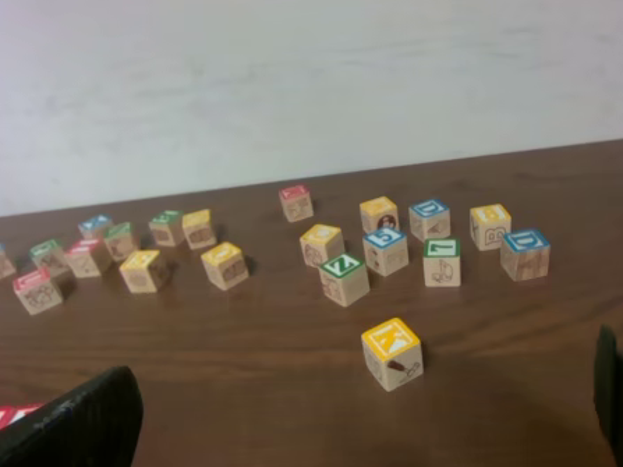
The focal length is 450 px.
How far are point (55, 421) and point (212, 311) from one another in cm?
34.9

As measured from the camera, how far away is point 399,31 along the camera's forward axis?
1.748 ft

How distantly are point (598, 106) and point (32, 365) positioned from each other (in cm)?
68.2

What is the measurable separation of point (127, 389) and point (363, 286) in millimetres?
307

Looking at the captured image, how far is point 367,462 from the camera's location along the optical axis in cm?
26.3

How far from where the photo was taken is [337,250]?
0.437m

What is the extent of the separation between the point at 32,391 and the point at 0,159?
0.437 meters

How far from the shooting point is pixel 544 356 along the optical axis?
297 mm

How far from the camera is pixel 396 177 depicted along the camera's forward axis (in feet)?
1.932

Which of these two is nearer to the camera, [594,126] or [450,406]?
[450,406]

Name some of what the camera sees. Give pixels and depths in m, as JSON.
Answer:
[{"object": "yellow block", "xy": [390, 351], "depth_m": 0.291}]

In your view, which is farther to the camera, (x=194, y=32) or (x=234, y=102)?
(x=234, y=102)

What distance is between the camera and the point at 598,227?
1.341ft

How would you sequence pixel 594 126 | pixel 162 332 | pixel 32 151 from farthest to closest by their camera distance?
1. pixel 32 151
2. pixel 594 126
3. pixel 162 332

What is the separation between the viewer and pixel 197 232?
0.511m

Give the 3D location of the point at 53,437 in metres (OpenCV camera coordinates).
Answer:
(-0.040, 0.032, 0.074)

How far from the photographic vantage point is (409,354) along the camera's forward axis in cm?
29.3

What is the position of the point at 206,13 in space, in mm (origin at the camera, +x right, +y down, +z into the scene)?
(-121, -261, 550)
